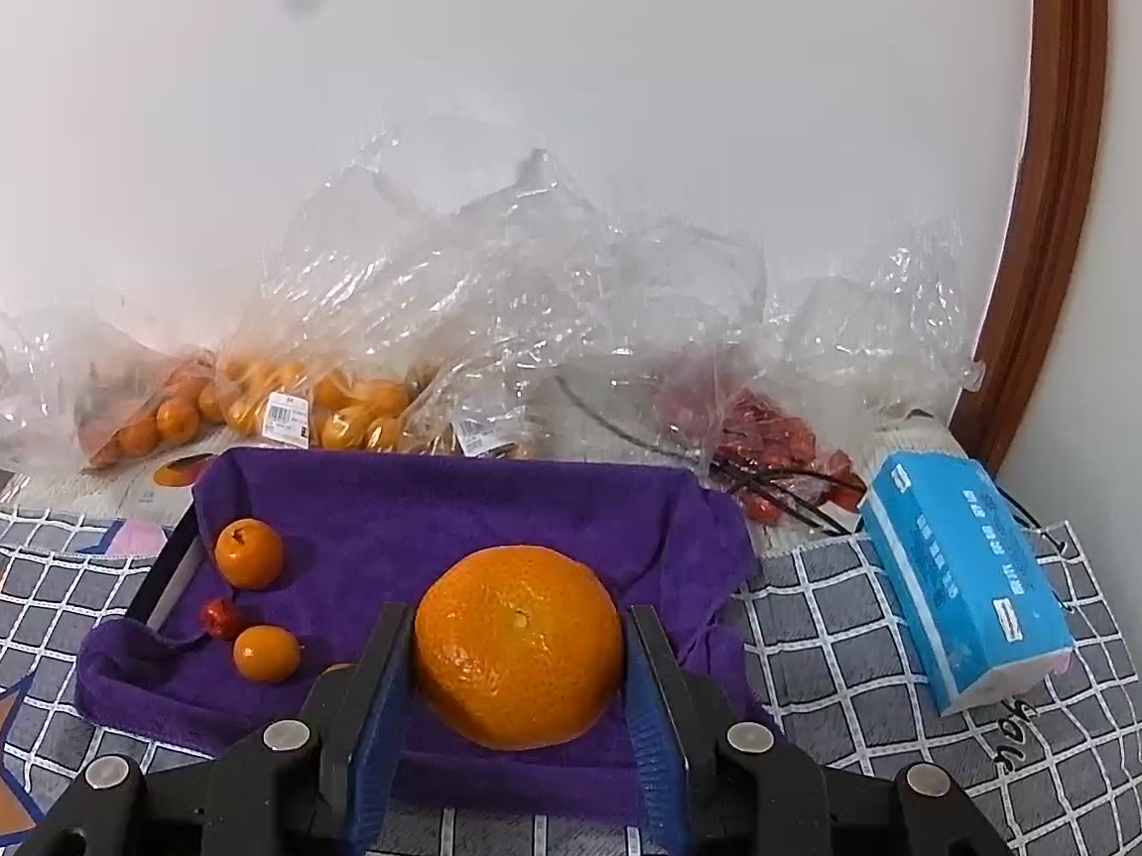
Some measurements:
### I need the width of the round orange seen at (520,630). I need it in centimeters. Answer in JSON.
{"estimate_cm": 3.7}

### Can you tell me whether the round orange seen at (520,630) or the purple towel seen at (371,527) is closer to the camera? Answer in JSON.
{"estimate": "round orange"}

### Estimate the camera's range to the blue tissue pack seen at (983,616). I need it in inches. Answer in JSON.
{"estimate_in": 9.4}

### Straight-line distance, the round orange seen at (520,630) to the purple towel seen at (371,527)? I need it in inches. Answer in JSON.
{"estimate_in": 12.0}

